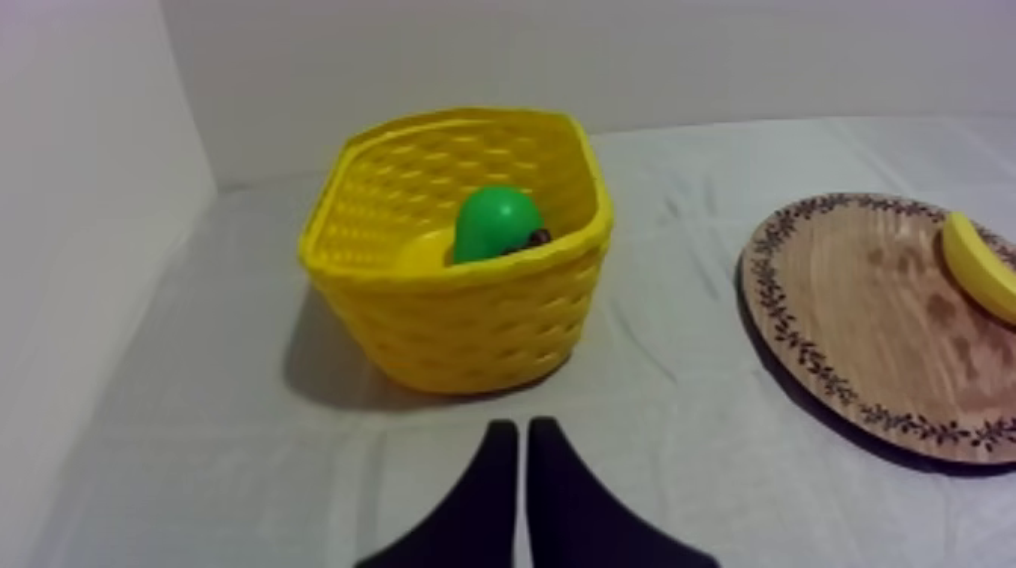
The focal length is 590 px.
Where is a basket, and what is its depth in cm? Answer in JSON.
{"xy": [460, 289], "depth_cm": 30.7}
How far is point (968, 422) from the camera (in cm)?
29.0
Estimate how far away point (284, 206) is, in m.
0.628
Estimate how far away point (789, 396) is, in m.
0.348
